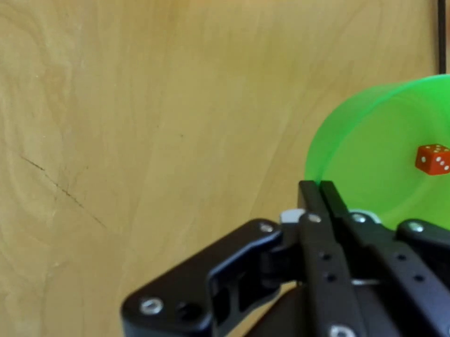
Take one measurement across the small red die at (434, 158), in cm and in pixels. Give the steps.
Actual size ≈ 1.9 cm
Edges: (432, 175), (437, 144)
Apparent size = √((437 - 432)² + (175 - 144)²) = 31 px
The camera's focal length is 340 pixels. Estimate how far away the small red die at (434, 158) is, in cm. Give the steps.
Distance from the camera = focal length × actual size / apparent size = 340 × 1.9 / 31 = 20.8 cm
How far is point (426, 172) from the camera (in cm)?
21.4
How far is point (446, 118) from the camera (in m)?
0.20
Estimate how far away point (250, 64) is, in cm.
31.4
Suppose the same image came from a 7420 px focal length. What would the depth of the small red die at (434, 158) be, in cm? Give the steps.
Distance from the camera = focal length × actual size / apparent size = 7420 × 1.9 / 31 = 454.8 cm
